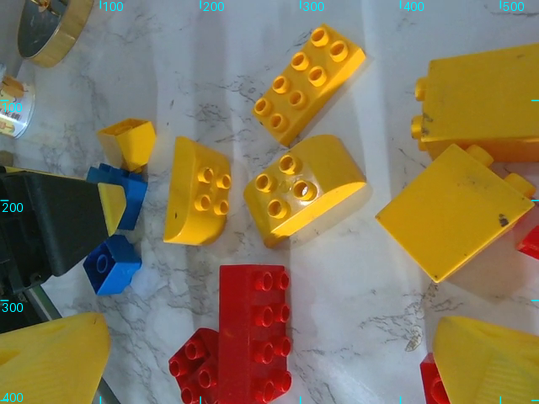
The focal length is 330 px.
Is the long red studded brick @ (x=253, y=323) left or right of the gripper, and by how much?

Left: 0.3 in

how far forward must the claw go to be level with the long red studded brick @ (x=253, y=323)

Approx. 1.7 in

